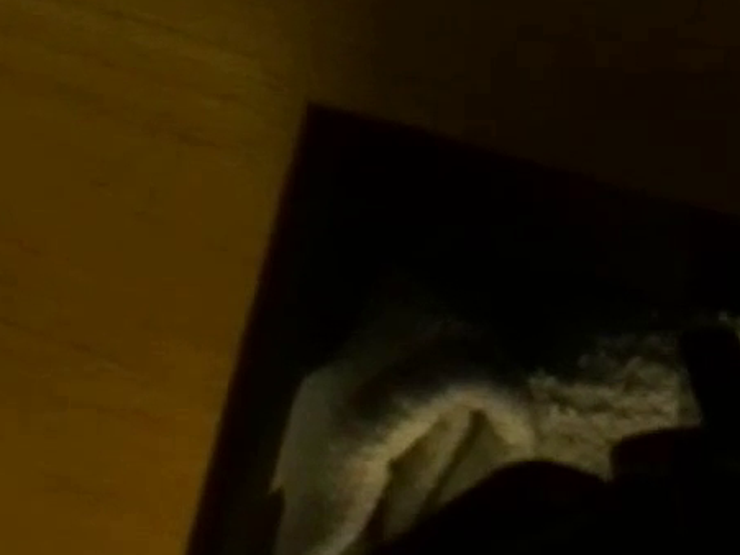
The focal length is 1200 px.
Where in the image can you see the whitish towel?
(611, 401)

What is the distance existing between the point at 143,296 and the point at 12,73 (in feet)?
0.182

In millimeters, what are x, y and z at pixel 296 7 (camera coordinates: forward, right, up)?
(263, -15, 58)

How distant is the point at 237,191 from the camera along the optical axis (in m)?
0.267

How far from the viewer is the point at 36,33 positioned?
0.889 feet

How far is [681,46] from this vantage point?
25.3cm

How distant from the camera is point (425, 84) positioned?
10.25 inches

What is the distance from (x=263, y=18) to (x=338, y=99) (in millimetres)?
24

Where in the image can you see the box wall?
[543,214]

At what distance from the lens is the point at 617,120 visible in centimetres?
25.5

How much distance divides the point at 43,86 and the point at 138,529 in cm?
9.8

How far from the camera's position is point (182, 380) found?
0.271m

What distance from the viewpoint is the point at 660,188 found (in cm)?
25.5

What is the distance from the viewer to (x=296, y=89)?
0.264 metres

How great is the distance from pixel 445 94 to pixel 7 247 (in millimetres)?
100

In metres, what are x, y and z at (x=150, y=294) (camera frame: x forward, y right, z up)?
(0.271, -0.047, -0.004)
